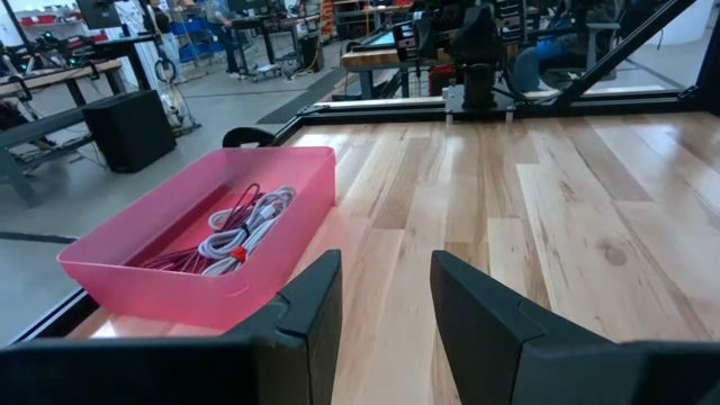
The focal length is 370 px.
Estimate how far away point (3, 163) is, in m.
2.586
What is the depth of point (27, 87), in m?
2.477
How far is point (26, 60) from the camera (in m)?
2.792
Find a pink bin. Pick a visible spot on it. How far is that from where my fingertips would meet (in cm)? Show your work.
Where the fingertips would meet: pixel (396, 269), depth ≈ 11.0 cm
Pink bin: pixel (159, 226), depth ≈ 42.1 cm
Forward = object depth − fingertip depth = 42.1 − 11.0 = 31.1 cm
Right of the fingertips ≈ -24.7 cm
Down from the fingertips ≈ 0.5 cm
Distance = √(forward² + right² + down²) = √(31.1² + (-24.7)² + 0.5²) = 39.7 cm
